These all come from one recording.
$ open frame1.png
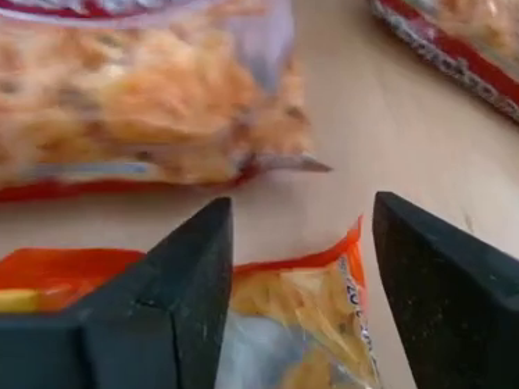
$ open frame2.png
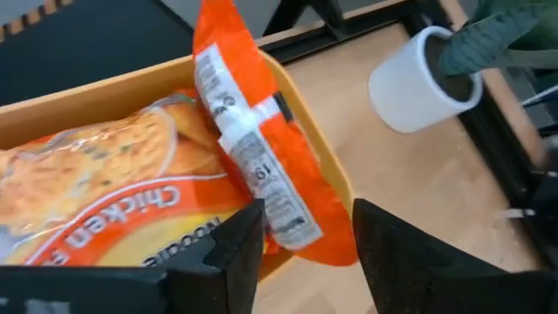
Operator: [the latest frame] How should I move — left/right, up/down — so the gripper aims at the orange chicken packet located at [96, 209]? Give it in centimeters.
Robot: Left by 8.7 cm / down by 0.4 cm.
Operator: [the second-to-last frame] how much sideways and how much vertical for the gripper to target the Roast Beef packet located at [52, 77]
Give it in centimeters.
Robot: Left by 5.5 cm / up by 3.5 cm.
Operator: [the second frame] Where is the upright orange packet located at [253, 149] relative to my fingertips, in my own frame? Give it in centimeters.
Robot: Left by 2.1 cm / up by 2.1 cm / forward by 1.0 cm.
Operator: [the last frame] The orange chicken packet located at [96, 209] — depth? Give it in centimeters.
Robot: 11.6 cm.
